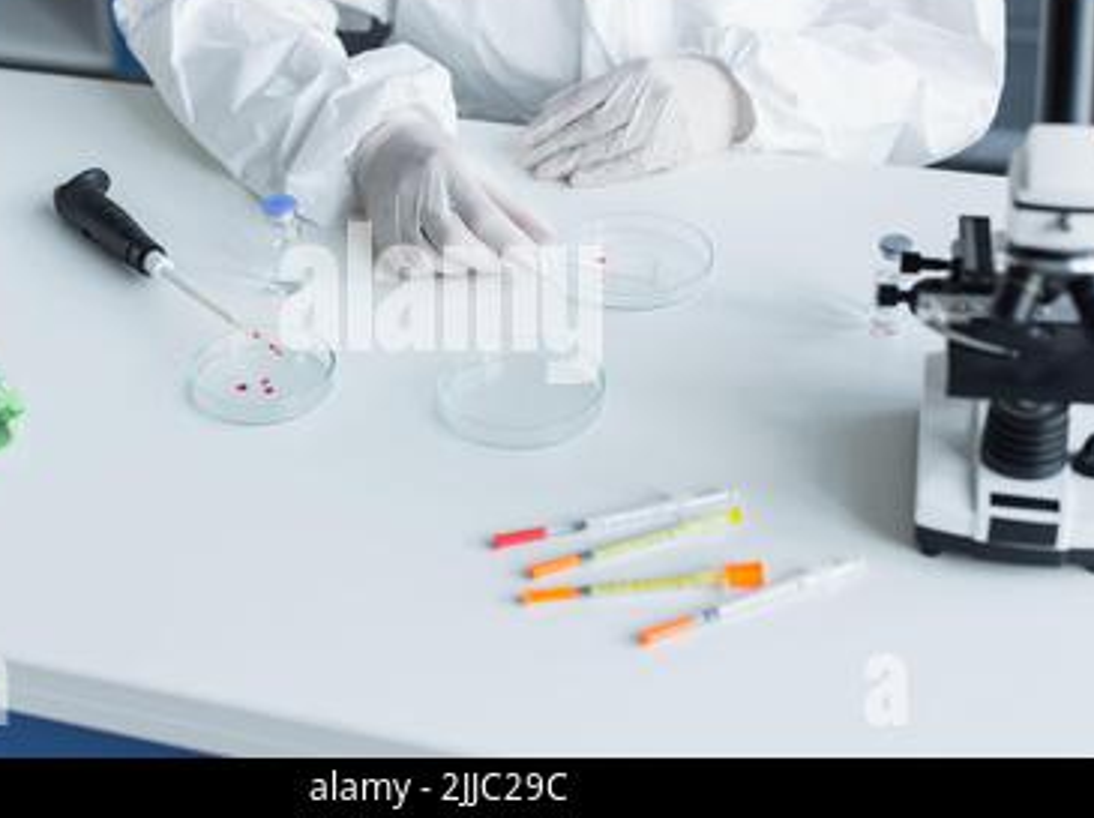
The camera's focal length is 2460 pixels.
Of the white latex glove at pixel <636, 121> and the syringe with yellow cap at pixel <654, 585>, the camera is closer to the syringe with yellow cap.
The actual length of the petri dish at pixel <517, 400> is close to 0.1 metres.
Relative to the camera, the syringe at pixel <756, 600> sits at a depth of 1.3 metres.
